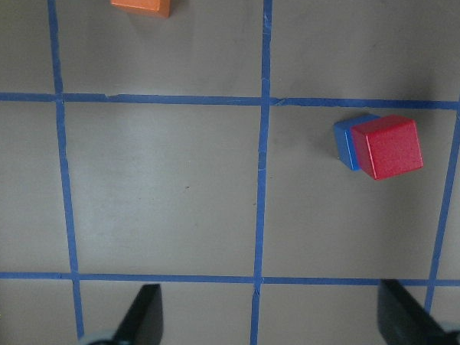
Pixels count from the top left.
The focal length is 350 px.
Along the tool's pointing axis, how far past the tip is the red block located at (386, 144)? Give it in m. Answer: 0.185 metres
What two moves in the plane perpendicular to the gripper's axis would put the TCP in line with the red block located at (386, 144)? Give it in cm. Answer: 12.7 centimetres right, 5.8 centimetres up
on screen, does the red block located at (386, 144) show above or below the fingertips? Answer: above
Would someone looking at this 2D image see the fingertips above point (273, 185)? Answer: no
